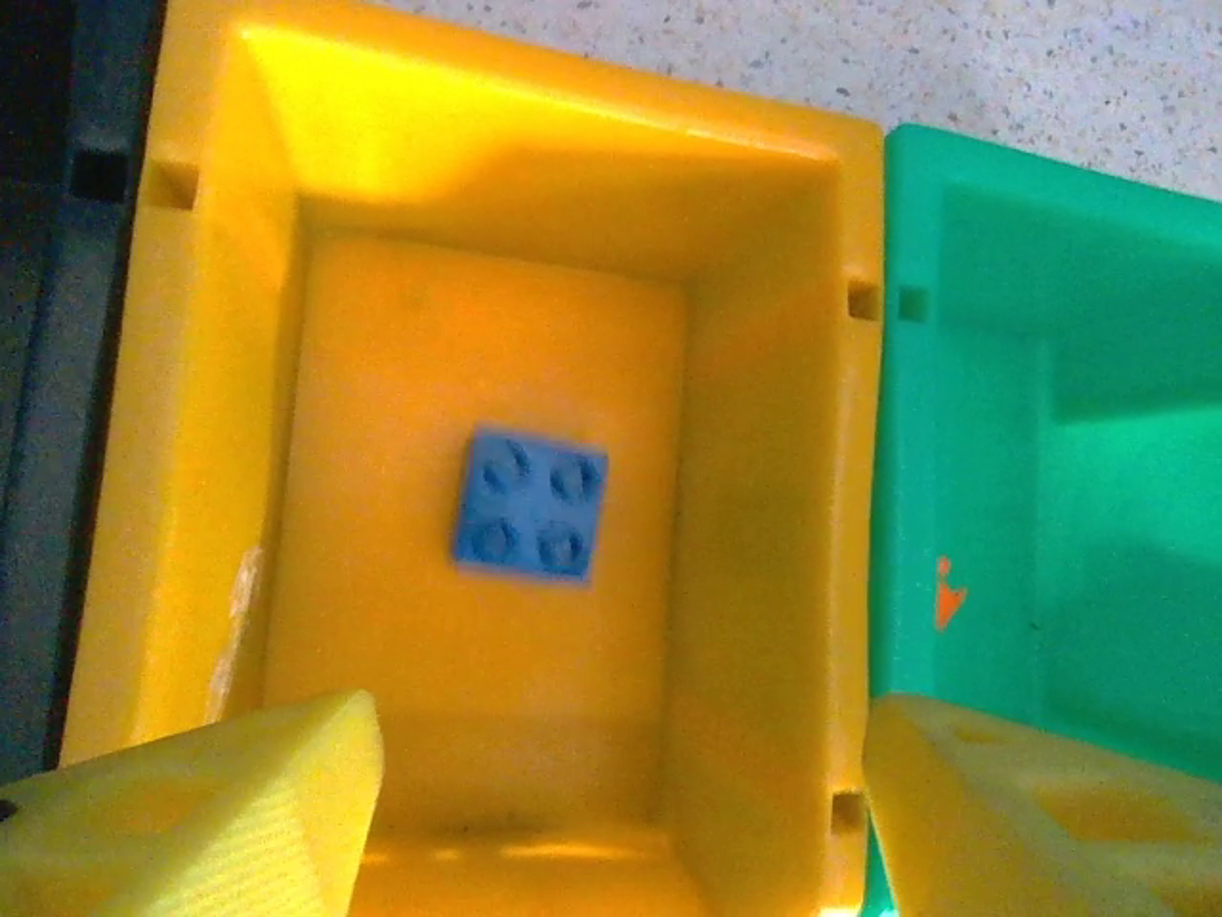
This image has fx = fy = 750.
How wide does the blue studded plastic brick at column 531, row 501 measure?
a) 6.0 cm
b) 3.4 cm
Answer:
b)
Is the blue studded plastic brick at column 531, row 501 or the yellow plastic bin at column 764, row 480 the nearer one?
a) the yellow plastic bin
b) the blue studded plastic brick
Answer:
a)
